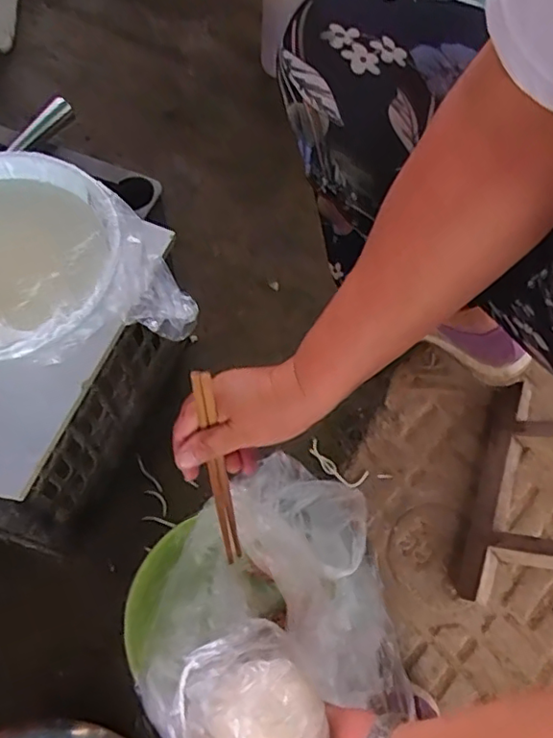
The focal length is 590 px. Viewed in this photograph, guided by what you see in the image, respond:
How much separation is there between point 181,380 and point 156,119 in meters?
0.466

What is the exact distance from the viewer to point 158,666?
51.0 cm

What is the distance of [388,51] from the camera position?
39.0cm

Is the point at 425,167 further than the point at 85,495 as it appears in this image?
No

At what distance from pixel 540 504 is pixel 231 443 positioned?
0.459 metres

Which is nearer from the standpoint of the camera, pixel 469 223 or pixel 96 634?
pixel 469 223

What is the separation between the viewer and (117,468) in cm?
68.9

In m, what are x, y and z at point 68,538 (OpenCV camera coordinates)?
(-0.231, 0.188, 0.651)

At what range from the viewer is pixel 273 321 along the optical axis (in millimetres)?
862

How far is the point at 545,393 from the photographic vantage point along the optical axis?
2.664 feet

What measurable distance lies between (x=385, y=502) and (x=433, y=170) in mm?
461

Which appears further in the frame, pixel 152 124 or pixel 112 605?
pixel 152 124

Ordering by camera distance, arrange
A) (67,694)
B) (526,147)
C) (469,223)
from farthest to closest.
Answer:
(67,694)
(469,223)
(526,147)

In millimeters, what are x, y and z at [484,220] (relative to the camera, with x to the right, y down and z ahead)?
(120, -85, 337)

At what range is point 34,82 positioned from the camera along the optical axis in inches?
37.27

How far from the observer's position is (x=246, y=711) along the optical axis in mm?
383

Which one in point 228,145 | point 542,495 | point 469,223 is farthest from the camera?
point 228,145

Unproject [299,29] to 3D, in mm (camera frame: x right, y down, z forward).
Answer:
(16, -243, 419)

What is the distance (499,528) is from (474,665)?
0.153 meters

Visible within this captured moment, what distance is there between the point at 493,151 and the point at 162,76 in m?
0.833

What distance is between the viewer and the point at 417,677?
0.643 m

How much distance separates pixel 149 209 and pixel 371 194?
0.201 metres

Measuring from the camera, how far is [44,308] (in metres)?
0.416
